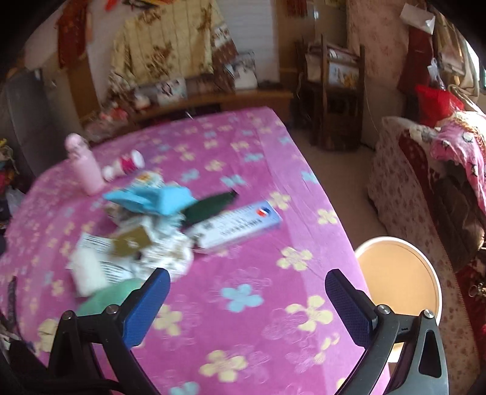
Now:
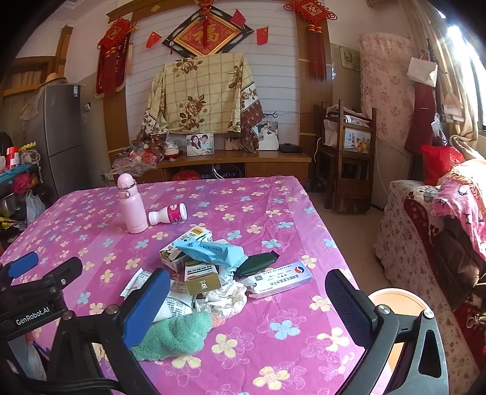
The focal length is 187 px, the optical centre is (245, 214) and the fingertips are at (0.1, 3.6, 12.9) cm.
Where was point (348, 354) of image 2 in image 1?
[330, 336]
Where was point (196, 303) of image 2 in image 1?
[134, 266]
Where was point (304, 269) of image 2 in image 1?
[270, 211]
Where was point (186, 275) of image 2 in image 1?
[117, 233]
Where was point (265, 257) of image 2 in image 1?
[219, 198]
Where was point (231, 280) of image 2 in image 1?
[175, 232]
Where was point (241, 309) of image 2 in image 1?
[187, 270]
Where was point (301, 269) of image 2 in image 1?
[265, 211]
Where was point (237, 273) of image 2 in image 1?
[186, 222]
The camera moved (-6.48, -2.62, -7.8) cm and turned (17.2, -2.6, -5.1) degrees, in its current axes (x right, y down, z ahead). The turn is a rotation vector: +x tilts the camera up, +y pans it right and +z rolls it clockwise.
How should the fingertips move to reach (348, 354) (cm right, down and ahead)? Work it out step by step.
In image 1: (330, 336)
Lens distortion: too large to triangulate
Depth by eye ≈ 17.9 cm
Right of the camera ≈ 14.6 cm
Down from the camera ≈ 20.0 cm
From the fingertips = (right, down, depth) − fingertips = (14.6, 20.0, 17.9) − (0.1, 3.6, 12.9) = (14.5, 16.4, 5.0) cm
Between the fingers? no
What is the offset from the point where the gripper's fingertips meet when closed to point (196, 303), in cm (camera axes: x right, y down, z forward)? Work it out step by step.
In image 1: (134, 266)
Lens distortion: too large to triangulate
Depth by eye ≈ 26.4 cm
Right of the camera ≈ -7.8 cm
Down from the camera ≈ 14.0 cm
From the fingertips = (right, down, depth) − fingertips = (-7.8, 14.0, 26.4) − (0.1, 3.6, 12.9) = (-7.9, 10.4, 13.5) cm
Between the fingers? no
